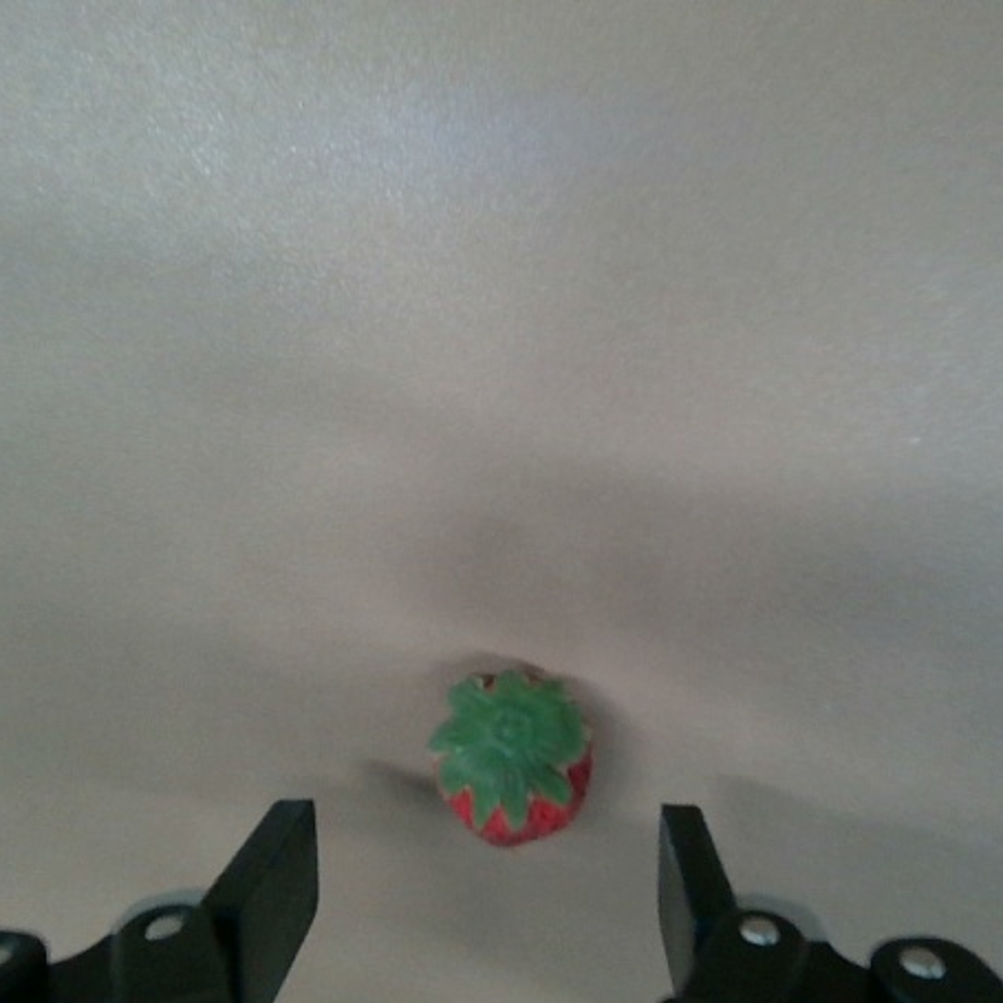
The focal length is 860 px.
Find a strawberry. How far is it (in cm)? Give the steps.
Location: (512, 748)
Edges: (498, 674), (529, 839)
Size in the image = √((529 - 498)² + (839 - 674)²) = 168 px
True size ≈ 3.1 cm
Distance from the camera = focal length × true size / size in the image = 860 × 3.1 / 168 = 15.9 cm
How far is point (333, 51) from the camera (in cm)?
15.2
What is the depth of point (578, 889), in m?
0.185
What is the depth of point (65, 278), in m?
0.162
